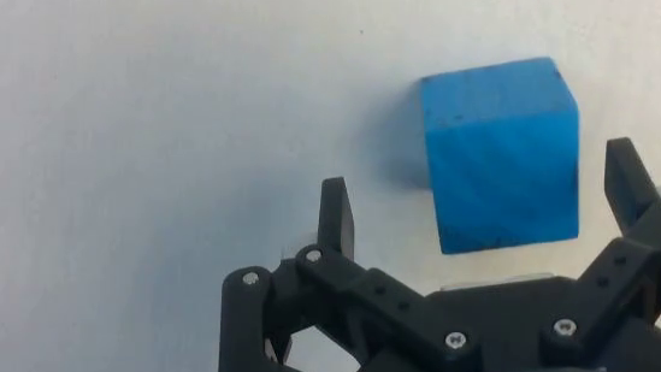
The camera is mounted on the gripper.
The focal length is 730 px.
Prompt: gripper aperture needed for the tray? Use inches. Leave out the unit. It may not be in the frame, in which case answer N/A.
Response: N/A

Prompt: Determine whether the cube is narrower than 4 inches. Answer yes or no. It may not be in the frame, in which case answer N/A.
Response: yes

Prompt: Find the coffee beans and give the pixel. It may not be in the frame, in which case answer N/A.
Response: N/A

